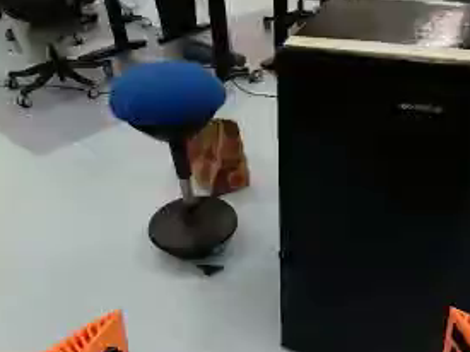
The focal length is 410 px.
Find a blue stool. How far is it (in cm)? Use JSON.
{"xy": [168, 101], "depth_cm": 101.6}
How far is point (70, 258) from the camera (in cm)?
138.8
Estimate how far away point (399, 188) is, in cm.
69.8
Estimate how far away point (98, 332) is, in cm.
15.8
